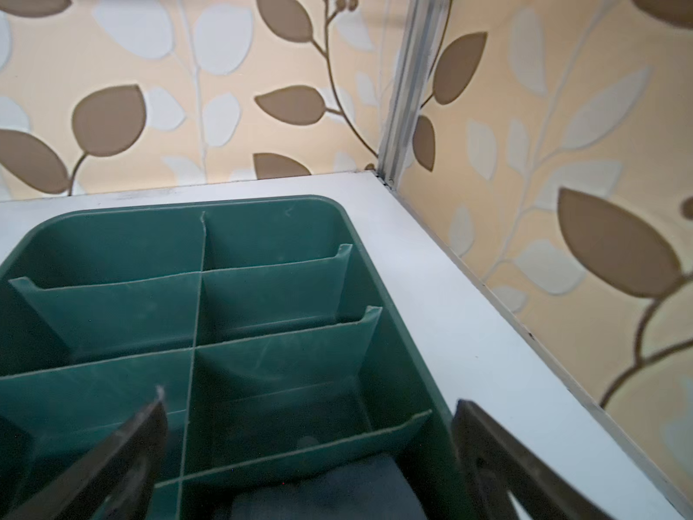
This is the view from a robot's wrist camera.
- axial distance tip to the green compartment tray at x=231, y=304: 125 millimetres
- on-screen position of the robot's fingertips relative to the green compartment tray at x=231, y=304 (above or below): below
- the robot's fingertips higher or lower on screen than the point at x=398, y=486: higher
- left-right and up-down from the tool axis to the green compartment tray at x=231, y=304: 58 millimetres left / 49 millimetres down
